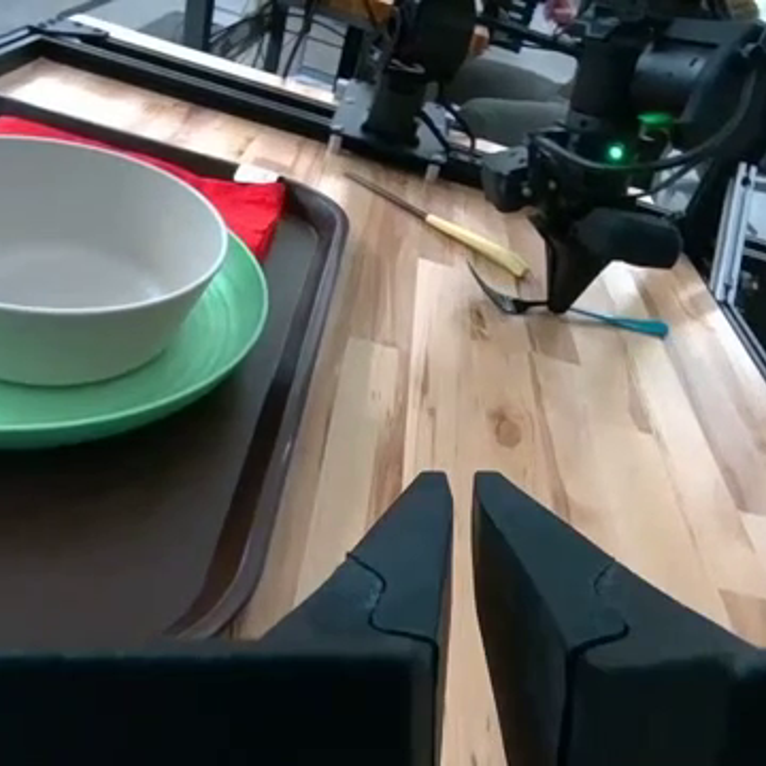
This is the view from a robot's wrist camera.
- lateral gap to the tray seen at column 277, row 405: 0.08 m left
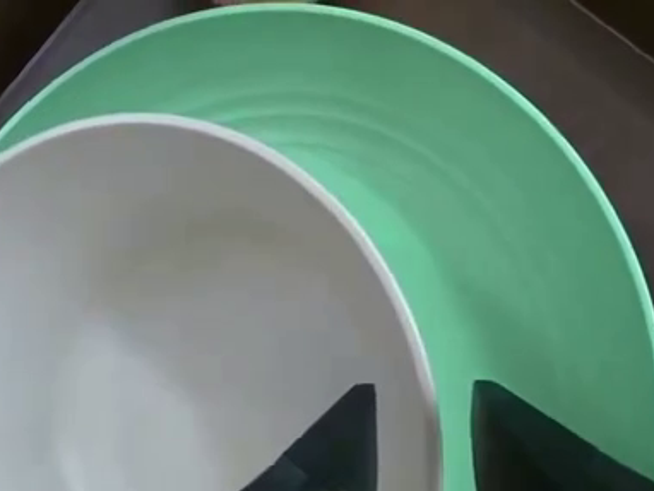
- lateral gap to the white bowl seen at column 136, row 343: 0.09 m left
